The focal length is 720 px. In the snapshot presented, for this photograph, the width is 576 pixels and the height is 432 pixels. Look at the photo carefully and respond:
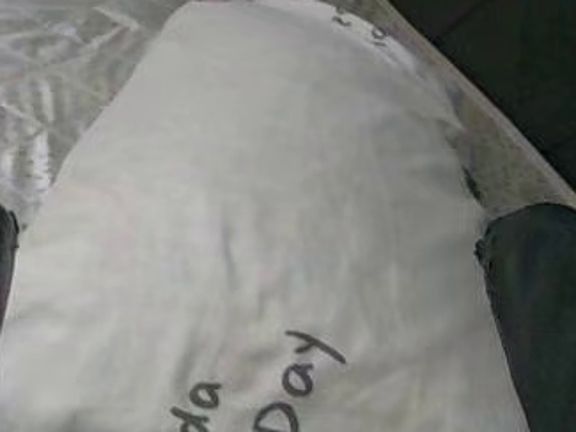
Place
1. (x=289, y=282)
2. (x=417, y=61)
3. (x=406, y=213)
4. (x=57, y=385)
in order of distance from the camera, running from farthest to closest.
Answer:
(x=417, y=61), (x=406, y=213), (x=289, y=282), (x=57, y=385)

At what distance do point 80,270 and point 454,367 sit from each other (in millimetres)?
221

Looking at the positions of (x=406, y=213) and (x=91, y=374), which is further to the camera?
(x=406, y=213)

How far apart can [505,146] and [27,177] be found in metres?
0.60

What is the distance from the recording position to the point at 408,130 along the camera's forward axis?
58.5cm

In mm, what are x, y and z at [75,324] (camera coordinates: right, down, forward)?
(-117, 60, 386)

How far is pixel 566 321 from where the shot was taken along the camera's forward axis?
0.289 ft

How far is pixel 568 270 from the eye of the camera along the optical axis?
0.289 feet

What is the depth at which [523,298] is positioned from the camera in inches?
3.88

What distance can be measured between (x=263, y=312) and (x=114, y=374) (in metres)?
0.09

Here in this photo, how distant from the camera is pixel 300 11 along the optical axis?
0.79m

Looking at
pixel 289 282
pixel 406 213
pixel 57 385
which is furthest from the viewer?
pixel 406 213

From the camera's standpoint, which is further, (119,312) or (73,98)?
(73,98)

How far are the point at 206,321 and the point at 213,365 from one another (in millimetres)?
25

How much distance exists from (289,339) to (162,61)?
0.32m

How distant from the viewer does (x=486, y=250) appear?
0.11m

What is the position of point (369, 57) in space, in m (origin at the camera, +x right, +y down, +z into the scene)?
(0.074, -0.148, 0.684)

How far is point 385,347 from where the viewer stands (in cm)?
41.4

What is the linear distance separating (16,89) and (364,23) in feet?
1.25

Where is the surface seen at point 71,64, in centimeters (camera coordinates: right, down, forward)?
(-26.0, -18.3, 83.9)

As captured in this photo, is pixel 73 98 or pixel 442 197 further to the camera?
pixel 73 98

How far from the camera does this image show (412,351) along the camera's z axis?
1.380 ft

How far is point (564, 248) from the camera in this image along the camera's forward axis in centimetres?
9.1
